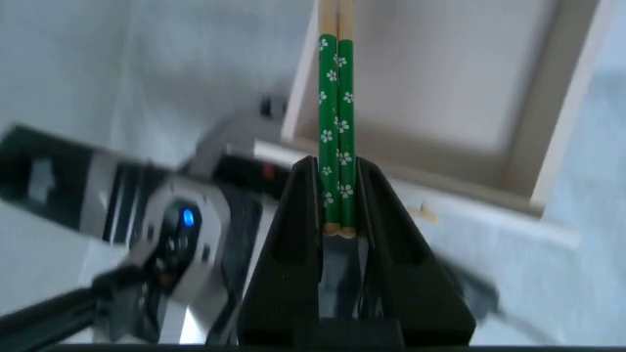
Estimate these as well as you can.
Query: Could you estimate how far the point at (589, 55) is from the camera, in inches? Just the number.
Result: 15
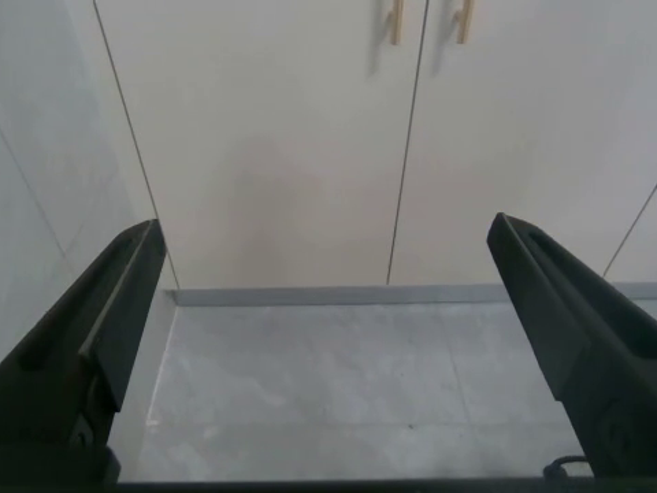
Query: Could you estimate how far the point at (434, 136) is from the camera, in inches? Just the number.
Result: 26
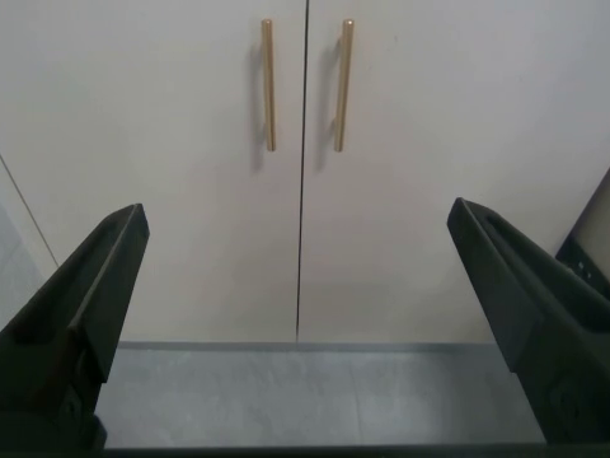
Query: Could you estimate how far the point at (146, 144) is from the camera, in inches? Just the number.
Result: 19
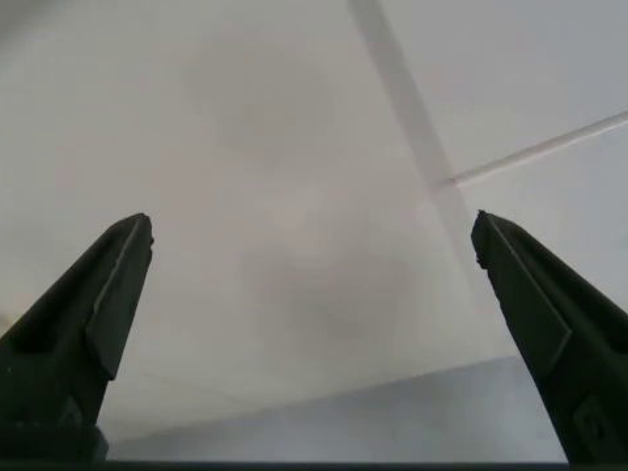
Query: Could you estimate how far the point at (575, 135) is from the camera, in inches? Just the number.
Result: 9
